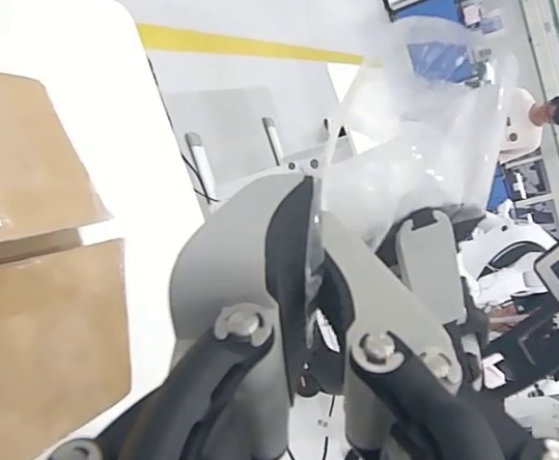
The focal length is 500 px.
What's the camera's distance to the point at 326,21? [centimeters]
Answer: ~404.0 cm
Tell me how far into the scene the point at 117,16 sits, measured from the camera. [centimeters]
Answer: ~71.0 cm
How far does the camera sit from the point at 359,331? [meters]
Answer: ~0.095 m
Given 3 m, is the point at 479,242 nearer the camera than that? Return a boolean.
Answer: True
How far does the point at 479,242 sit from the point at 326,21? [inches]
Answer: ~111.8 in
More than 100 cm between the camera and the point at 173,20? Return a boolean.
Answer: True
